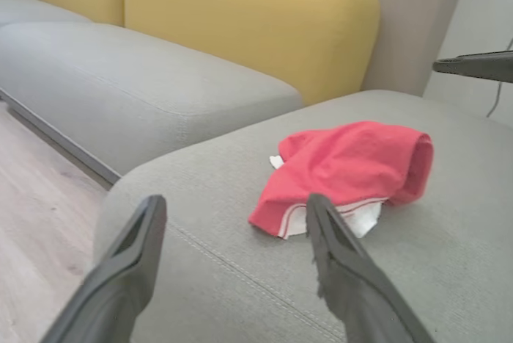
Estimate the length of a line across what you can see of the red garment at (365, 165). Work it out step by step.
True span ≈ 20.2 cm
Endpoints: (262, 193), (432, 147)
Span in pixels = √((432 - 262)² + (193 - 147)²) = 176 px
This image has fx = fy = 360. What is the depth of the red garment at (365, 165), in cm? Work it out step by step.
Distance from the camera = focal length · true span / span in pixels = 360 · 20.2 / 176 = 41.3 cm
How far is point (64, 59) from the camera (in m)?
1.074
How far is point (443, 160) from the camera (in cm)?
69.6
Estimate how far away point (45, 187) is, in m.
1.048
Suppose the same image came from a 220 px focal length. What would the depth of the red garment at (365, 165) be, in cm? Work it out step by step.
Distance from the camera = focal length · true span / span in pixels = 220 · 20.2 / 176 = 25.2 cm
